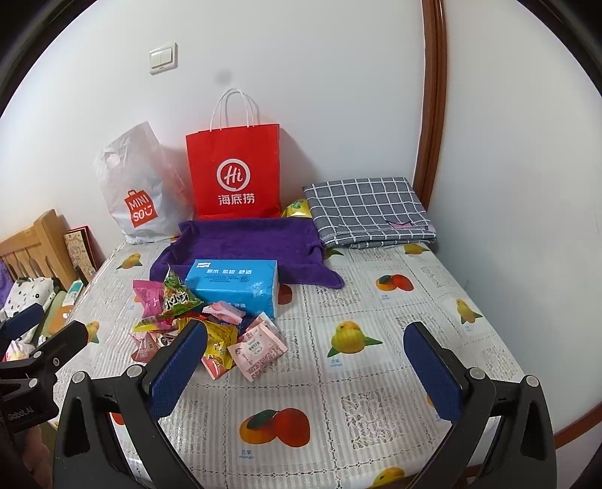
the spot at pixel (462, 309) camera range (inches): 14.4
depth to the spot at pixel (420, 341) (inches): 3.5
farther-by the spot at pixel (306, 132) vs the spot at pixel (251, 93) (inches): 3.6
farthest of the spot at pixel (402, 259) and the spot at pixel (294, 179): spot at pixel (294, 179)
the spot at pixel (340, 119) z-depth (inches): 22.8
